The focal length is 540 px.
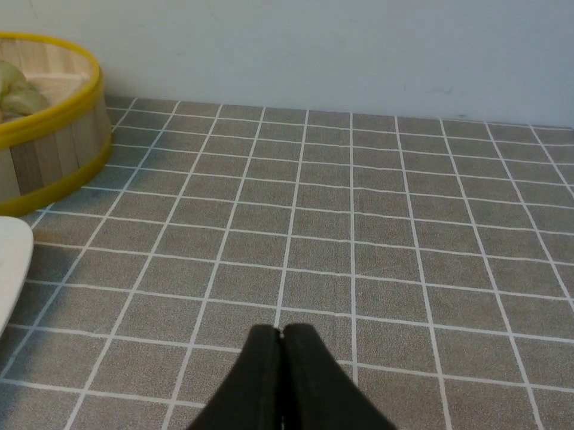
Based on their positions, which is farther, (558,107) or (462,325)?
(558,107)

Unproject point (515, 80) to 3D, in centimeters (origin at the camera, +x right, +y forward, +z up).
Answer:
(22.9, 56.1, 13.6)

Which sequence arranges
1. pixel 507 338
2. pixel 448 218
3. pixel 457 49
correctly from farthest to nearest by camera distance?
pixel 457 49 → pixel 448 218 → pixel 507 338

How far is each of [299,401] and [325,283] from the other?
271 mm

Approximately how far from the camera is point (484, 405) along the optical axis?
28.4 cm

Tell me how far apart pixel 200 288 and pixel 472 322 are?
16.9cm

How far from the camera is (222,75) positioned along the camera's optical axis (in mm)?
583

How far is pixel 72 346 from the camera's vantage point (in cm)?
30.2

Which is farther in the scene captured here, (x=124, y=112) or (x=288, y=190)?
(x=124, y=112)

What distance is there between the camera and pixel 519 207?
0.45m

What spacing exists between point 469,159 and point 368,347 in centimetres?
26.4

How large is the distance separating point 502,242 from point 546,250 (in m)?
0.03

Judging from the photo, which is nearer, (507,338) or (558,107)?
(507,338)

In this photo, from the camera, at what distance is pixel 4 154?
1.233ft

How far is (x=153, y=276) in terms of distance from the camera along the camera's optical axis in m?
0.35

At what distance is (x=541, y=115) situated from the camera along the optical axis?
1.902ft

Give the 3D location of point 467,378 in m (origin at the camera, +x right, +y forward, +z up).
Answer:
(0.097, 0.297, -0.089)

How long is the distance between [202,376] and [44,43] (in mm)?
403

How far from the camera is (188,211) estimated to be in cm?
41.9

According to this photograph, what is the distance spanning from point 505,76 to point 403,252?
0.28 m

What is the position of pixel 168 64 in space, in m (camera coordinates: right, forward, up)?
(-0.128, 0.582, 0.162)

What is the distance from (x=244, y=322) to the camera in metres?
0.32

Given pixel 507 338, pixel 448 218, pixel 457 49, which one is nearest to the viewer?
pixel 507 338
